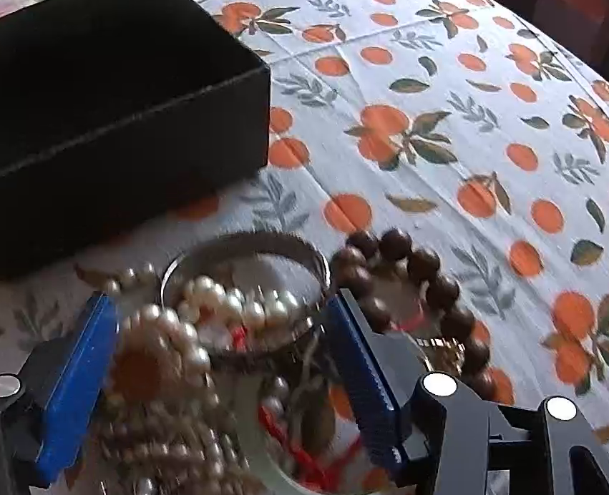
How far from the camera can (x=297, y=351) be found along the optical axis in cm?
13.4

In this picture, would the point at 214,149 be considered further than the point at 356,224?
No

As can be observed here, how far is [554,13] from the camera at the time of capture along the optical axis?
1.240 metres

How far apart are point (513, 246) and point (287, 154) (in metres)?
0.116

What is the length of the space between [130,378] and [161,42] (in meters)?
0.185

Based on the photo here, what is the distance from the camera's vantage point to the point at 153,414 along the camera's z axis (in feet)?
0.404

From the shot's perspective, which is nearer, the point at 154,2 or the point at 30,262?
the point at 30,262

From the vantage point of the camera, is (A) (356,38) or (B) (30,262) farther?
(A) (356,38)

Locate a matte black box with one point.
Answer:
(95, 110)

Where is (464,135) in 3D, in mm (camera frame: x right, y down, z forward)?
(89, -58, 225)

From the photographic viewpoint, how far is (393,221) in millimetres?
189

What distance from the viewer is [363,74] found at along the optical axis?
245mm

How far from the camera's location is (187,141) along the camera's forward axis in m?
0.151

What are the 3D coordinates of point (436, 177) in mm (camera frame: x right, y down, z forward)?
(65, -32, 206)

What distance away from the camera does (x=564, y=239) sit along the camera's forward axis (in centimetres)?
19.3

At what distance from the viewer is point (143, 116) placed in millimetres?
130

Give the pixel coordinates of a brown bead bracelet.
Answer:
[415,275]

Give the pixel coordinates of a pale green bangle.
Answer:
(317, 489)

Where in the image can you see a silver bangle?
[245,267]

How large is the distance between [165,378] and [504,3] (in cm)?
146.8

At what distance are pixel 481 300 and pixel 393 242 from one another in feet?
0.151
